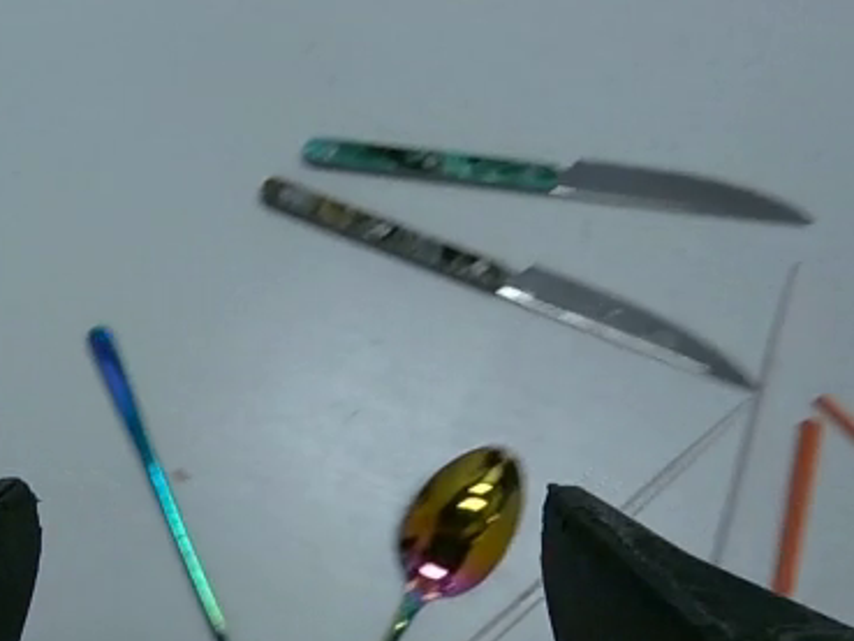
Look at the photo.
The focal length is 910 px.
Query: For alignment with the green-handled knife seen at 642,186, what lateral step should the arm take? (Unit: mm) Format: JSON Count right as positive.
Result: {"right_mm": 154}
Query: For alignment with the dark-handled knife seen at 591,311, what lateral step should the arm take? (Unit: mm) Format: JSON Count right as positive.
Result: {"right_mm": 126}
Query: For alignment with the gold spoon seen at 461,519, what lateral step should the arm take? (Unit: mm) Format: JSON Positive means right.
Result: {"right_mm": 61}
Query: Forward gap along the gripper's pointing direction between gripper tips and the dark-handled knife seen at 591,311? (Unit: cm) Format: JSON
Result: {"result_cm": 21}
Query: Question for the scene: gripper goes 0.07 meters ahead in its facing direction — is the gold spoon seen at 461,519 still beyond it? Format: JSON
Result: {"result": true}
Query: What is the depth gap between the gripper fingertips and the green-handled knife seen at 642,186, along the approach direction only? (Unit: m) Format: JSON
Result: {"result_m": 0.26}
